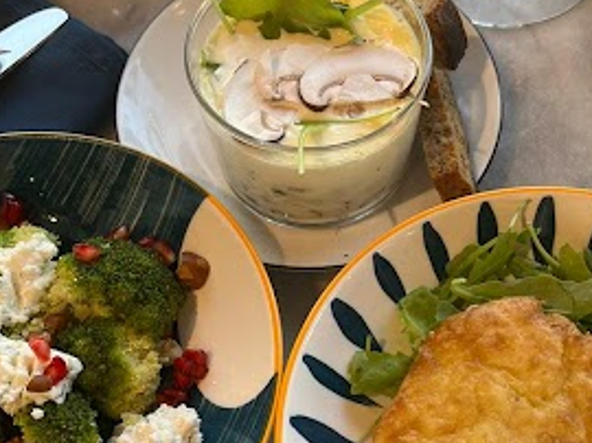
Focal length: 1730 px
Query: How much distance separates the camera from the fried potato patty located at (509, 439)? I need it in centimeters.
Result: It's about 56.1 centimeters away.
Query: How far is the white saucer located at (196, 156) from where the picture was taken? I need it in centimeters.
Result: About 67.0 centimeters from the camera.
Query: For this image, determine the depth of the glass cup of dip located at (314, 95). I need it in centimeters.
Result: About 62.7 centimeters from the camera.
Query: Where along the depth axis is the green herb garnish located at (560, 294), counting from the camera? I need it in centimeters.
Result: Roughly 58.5 centimeters from the viewpoint.
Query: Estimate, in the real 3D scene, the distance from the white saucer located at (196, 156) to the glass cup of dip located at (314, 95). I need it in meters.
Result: roughly 0.066 meters
